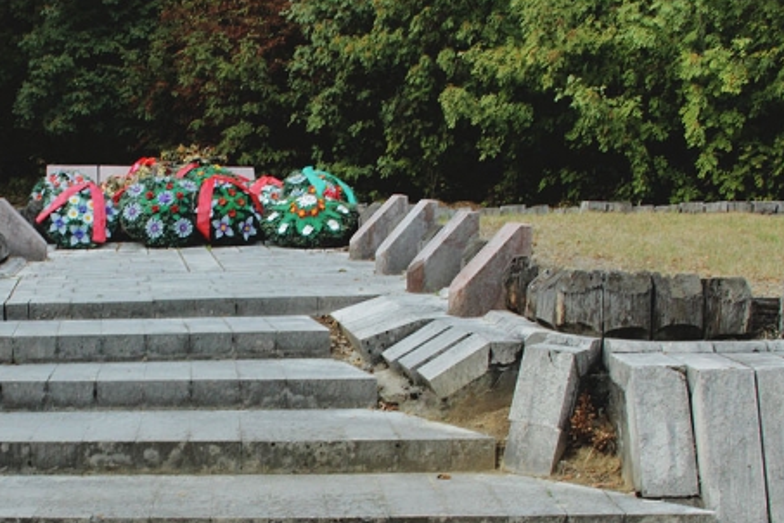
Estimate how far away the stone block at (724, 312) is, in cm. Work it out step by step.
Endpoints: (727, 277), (727, 338)
Actual size ≈ 26.7 cm
Size in pixels = 338 - 277 = 61 px
Focal length ≈ 1170 px
Depth = focal length * actual size / size in pixels = 1170 * 26.7 / 61 = 512.1 cm
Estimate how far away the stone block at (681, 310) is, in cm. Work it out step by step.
Endpoints: (679, 273), (678, 340)
Actual size ≈ 28.9 cm
Size in pixels = sqrt((679 - 678)^2 + (340 - 273)^2) = 67 px
Depth = focal length * actual size / size in pixels = 1170 * 28.9 / 67 = 504.7 cm
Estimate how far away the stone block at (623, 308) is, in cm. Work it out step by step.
Endpoints: (626, 271), (626, 338)
Actual size ≈ 29.2 cm
Size in pixels = 338 - 271 = 67 px
Depth = focal length * actual size / size in pixels = 1170 * 29.2 / 67 = 509.9 cm
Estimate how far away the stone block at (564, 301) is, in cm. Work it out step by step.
Endpoints: (526, 301), (602, 301)
Actual size ≈ 33.7 cm
Size in pixels = 602 - 526 = 76 px
Depth = focal length * actual size / size in pixels = 1170 * 33.7 / 76 = 518.8 cm
